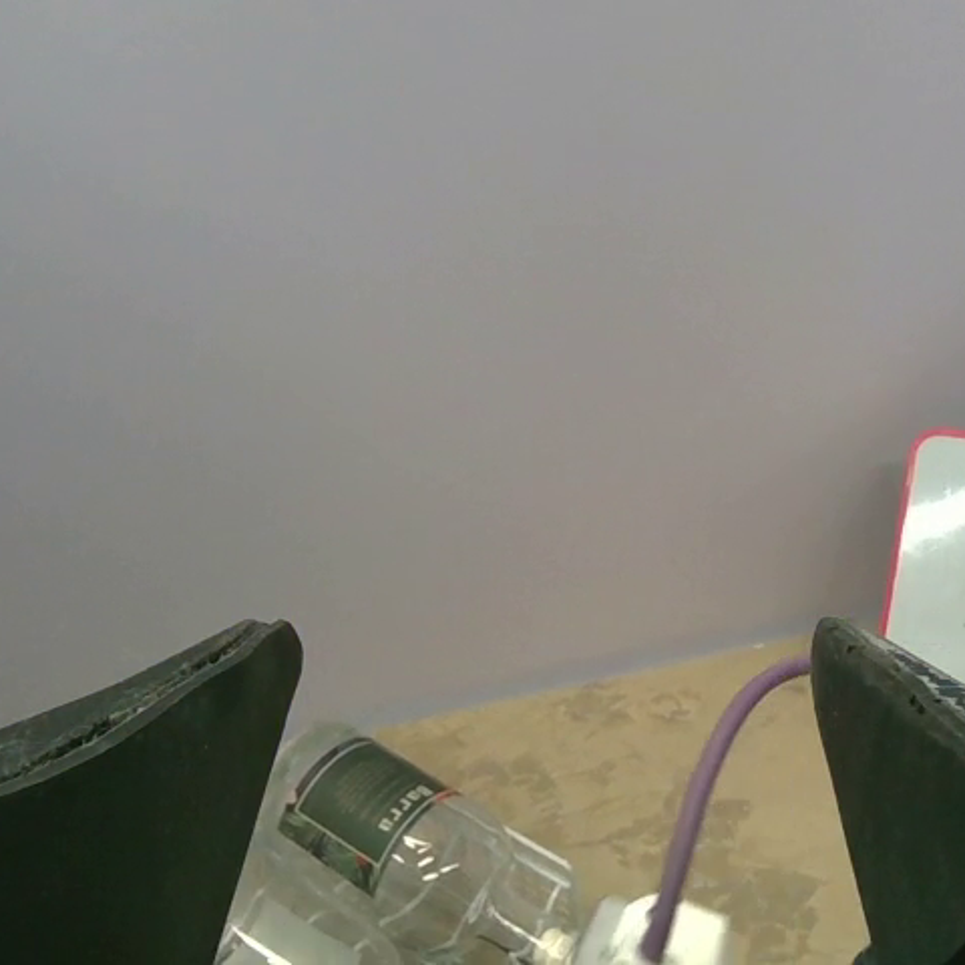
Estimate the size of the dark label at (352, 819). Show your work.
Physical span ≈ 7.2 cm
Edge pixels: (323, 860), (398, 756)
Apparent span = √((398 − 323)² + (860 − 756)²) = 128 px
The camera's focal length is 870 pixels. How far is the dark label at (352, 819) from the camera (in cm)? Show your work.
Depth = focal length × physical span / apparent span = 870 × 7.2 / 128 = 48.9 cm
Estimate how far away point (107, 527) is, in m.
0.660
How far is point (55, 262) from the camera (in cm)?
56.5
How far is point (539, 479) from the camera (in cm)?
74.8
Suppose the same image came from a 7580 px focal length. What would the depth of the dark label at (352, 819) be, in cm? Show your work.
Depth = focal length × physical span / apparent span = 7580 × 7.2 / 128 = 426.4 cm
